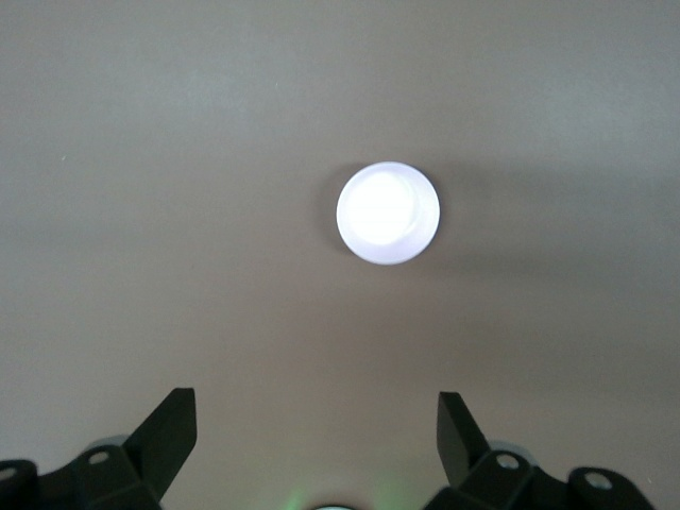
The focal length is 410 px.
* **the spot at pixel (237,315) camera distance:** 0.565m
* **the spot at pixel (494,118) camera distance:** 0.481m
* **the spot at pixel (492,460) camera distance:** 0.106m
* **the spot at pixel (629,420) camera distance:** 0.594m
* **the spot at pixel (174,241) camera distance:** 0.537m
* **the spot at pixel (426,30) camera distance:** 0.456m
